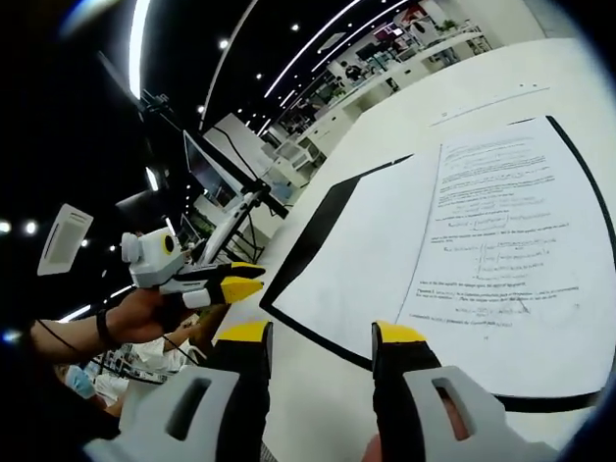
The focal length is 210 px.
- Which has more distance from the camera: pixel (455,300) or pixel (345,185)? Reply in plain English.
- I'd go with pixel (345,185).
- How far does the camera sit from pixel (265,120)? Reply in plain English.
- I'd estimate 4907 millimetres.
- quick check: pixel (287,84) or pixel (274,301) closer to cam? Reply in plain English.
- Pixel (274,301).
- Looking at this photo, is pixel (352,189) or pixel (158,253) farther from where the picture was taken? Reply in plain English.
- It's pixel (352,189).
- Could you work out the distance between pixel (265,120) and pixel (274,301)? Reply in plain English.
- That's roughly 5625 millimetres.
